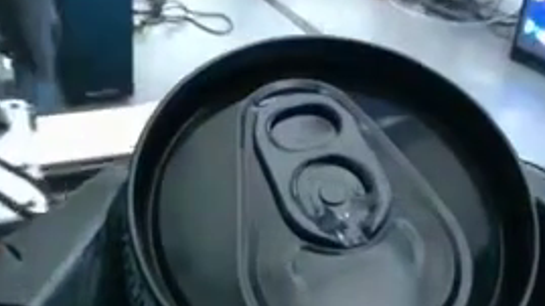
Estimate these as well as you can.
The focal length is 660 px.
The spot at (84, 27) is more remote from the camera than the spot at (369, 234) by 207.5 cm.
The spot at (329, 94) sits 10.2 cm from the camera.
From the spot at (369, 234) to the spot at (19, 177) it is 52.6 cm.
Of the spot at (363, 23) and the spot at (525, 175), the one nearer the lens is the spot at (525, 175).
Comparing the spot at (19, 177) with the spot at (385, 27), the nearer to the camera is the spot at (19, 177).
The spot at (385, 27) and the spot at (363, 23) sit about 12.1 cm from each other.
